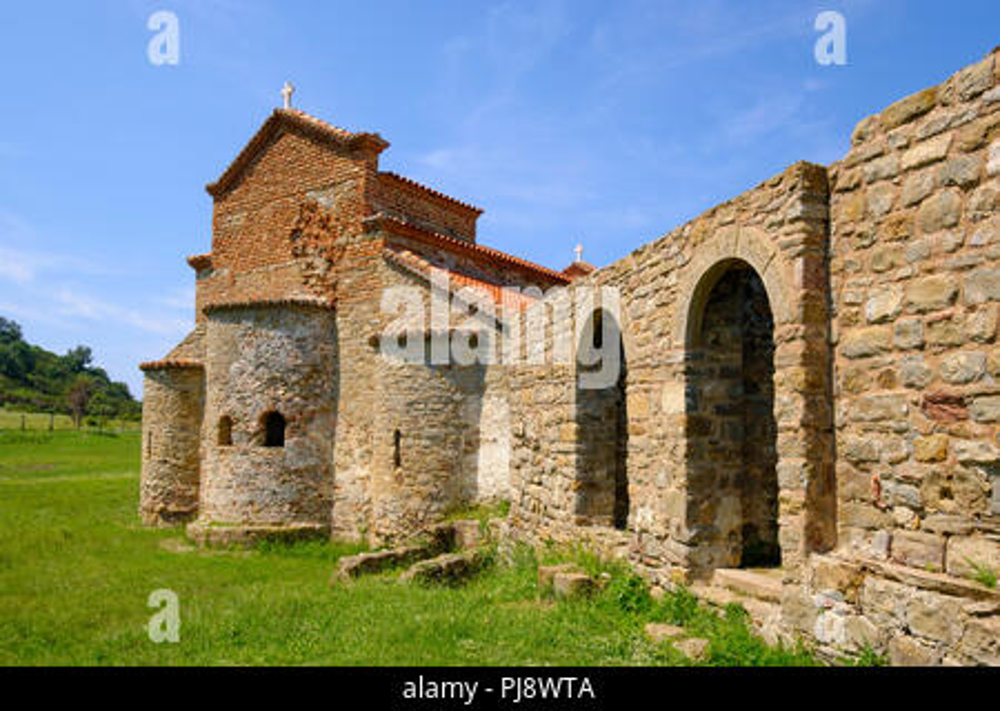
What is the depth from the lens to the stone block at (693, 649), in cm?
426.6
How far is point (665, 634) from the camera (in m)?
4.65
